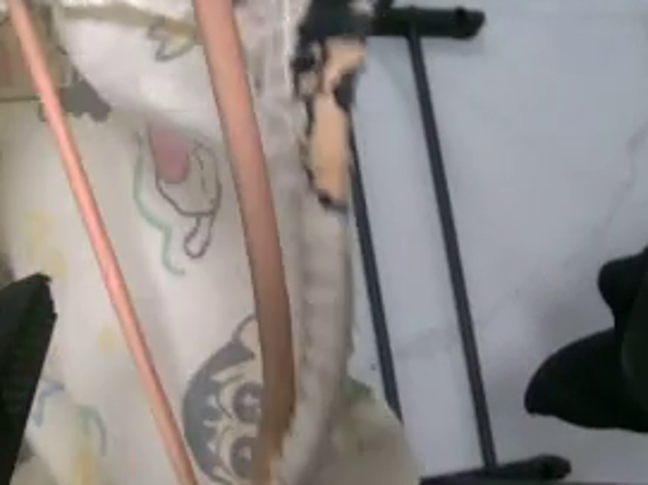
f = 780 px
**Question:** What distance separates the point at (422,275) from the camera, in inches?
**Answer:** Its depth is about 47.1 inches.

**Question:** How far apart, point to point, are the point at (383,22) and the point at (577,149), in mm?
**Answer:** Roughly 404 millimetres in a straight line.

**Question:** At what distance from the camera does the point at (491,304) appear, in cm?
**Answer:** I'd estimate 123.2 centimetres.

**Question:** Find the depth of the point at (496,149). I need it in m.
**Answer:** Estimated at 1.309 metres.

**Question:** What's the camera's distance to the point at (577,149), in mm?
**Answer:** Close to 1370 millimetres.

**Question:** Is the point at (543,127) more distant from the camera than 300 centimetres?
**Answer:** Nope

